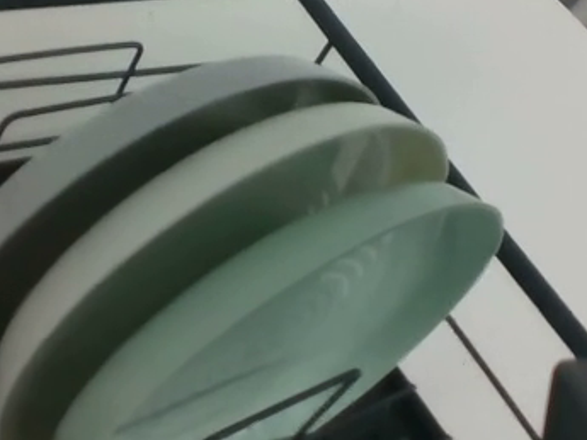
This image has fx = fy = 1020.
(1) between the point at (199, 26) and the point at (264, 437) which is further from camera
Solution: point at (199, 26)
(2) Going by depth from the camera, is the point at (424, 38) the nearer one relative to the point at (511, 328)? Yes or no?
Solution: no
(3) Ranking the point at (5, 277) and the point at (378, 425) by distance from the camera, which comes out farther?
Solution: point at (378, 425)
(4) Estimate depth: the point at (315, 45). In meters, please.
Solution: 0.679
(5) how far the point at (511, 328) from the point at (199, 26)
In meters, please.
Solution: 0.262
